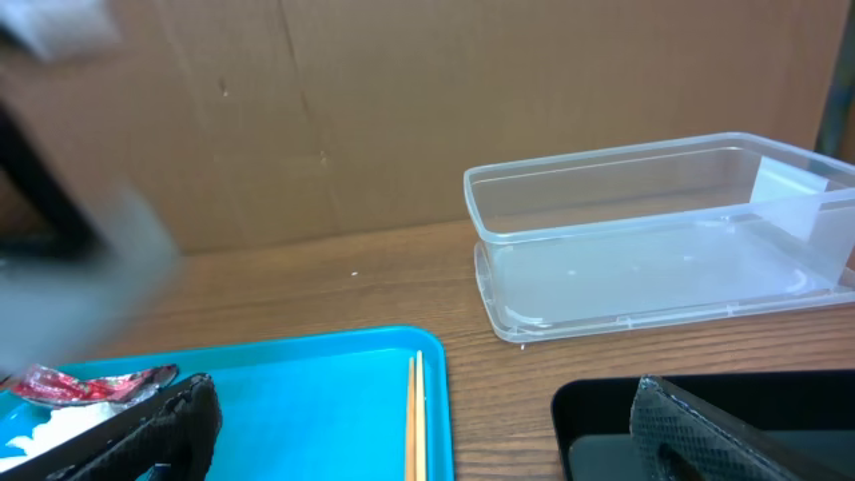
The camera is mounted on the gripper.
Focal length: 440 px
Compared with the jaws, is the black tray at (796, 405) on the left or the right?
Should be right.
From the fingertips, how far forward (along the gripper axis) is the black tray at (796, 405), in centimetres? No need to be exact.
It's 12 cm.
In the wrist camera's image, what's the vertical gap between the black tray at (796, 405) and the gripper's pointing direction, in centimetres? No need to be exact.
A correction of 13 cm down.
